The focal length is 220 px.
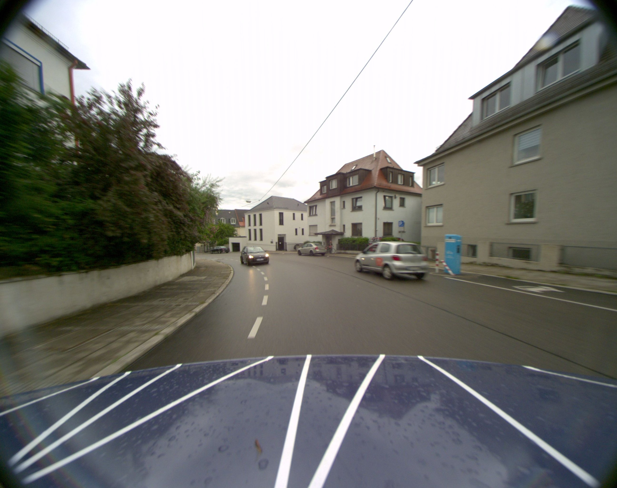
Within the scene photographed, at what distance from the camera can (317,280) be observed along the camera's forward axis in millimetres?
9328

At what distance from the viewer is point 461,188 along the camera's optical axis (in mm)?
14401

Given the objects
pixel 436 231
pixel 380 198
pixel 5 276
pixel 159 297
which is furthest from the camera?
pixel 380 198

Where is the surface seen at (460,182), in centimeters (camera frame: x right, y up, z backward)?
(1006, 423, -1444)

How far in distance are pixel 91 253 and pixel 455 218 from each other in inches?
716

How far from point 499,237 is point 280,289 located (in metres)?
12.6

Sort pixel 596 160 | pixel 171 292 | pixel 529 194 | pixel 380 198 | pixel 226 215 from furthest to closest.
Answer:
pixel 226 215 > pixel 380 198 > pixel 529 194 > pixel 596 160 > pixel 171 292

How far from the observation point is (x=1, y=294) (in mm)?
3552

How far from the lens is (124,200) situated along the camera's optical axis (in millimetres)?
4802

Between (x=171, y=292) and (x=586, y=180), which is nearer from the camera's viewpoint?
(x=171, y=292)

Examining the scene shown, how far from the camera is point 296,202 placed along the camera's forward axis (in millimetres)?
46629

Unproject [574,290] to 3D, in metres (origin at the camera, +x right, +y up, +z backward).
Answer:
(8.32, -1.37, -6.82)

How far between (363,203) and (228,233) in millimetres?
36731

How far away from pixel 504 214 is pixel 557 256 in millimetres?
3552

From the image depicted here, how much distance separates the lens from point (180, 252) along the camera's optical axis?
430 inches

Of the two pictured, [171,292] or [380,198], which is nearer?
[171,292]

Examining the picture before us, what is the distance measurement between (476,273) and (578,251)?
365 cm

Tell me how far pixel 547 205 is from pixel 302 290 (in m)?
12.0

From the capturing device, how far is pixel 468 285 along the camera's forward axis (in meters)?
8.01

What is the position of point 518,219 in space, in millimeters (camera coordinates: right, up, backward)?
(11386, 1440, -11809)

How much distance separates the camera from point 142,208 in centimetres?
464

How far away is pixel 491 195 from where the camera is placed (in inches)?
491

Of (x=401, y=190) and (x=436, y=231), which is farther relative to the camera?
(x=401, y=190)
